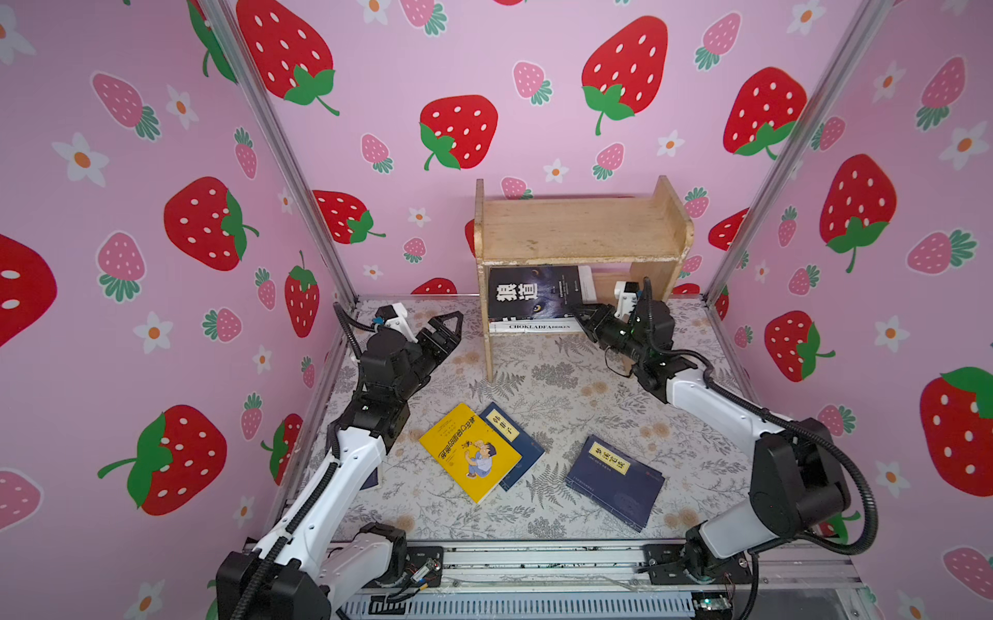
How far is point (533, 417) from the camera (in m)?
0.973
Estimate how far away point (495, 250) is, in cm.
72.7
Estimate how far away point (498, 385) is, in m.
1.034
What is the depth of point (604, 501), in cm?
82.1
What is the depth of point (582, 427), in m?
0.954
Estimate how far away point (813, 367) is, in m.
0.849
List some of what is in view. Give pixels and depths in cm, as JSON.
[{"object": "yellow cartoon cover book", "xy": [463, 444], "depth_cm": 90.3}, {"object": "dark purple book", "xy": [374, 479], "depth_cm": 84.8}, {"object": "aluminium base rail", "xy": [811, 582], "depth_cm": 74.0}, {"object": "wooden two-tier shelf", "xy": [652, 235], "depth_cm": 75.5}]
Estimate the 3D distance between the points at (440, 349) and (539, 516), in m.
0.445
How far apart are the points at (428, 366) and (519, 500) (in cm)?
39.9
